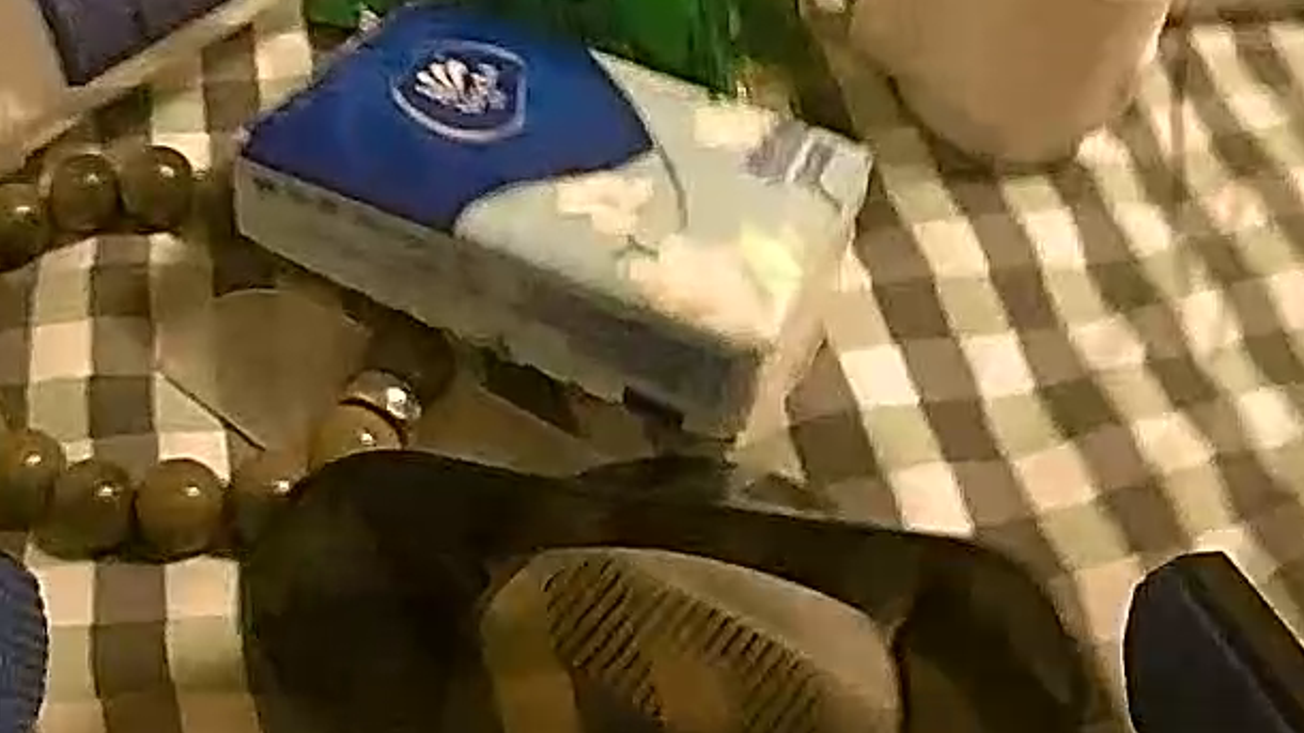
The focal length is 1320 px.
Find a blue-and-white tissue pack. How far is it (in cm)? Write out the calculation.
Position in the image: (627, 229)
Edges: (286, 100), (823, 306)
Apparent span = √((823 − 286)² + (306 − 100)²) = 575 px
Real span ≈ 7.5 cm
Depth = focal length × real span / apparent span = 1320 × 7.5 / 575 = 17.2 cm
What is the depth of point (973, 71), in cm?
19.7
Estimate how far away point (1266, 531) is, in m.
0.16
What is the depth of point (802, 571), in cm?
11.2
